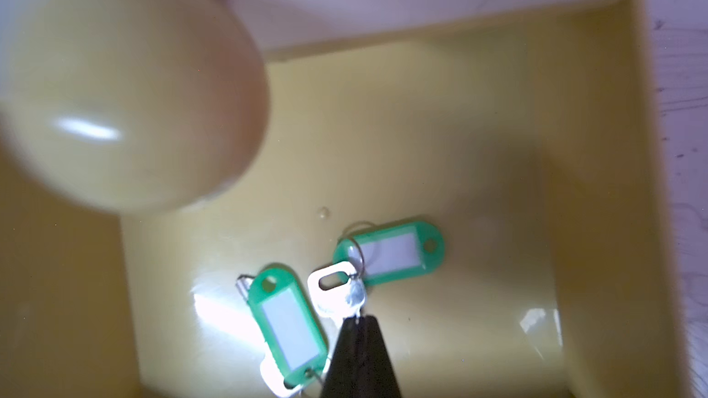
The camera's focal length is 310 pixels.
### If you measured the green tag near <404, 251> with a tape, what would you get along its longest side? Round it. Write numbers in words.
Four centimetres

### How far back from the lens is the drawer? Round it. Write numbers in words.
Thirteen centimetres

